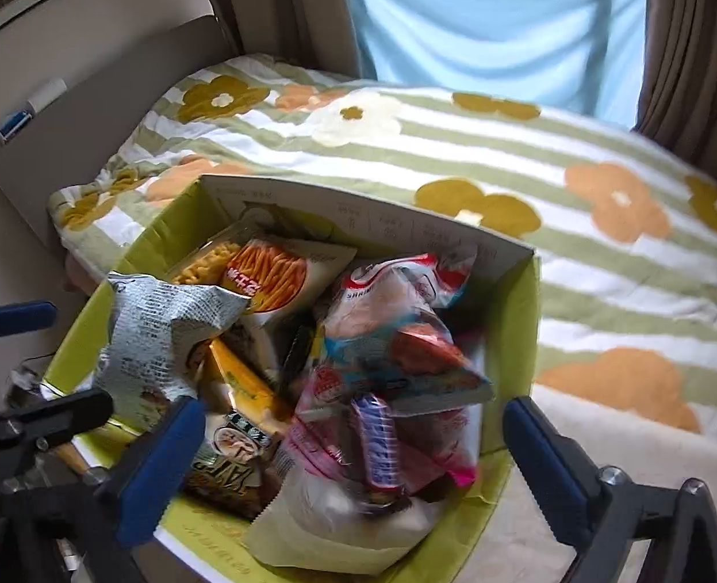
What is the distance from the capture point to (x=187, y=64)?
1019mm

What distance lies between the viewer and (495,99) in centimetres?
88.7

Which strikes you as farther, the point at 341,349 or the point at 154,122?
the point at 154,122

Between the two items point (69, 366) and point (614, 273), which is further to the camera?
point (614, 273)

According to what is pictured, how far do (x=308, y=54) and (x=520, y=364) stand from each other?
1.509m

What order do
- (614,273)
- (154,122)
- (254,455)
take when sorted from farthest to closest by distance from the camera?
1. (154,122)
2. (614,273)
3. (254,455)

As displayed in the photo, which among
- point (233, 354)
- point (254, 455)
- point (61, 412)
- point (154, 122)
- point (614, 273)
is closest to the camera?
point (61, 412)

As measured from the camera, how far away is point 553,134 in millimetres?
770

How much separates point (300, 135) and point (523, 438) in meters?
0.956

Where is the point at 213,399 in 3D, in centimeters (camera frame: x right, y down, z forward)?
(-9.7, 7.2, 21.5)

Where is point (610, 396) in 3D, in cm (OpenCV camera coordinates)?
(34.1, 13.9, 37.1)

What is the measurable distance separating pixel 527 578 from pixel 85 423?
298mm

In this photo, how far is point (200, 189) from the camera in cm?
30.6

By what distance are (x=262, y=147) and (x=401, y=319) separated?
848mm

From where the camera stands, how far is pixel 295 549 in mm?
146

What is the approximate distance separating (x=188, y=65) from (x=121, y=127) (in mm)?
372

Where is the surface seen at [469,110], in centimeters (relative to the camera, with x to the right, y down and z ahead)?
(31.4, -51.0, 87.0)

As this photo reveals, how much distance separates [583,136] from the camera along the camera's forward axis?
0.754 m

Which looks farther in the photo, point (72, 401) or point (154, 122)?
point (154, 122)

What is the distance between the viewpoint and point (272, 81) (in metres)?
1.074

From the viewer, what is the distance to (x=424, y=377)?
0.590 feet

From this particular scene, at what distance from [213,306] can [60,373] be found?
15.6 centimetres

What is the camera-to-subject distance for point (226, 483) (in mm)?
207
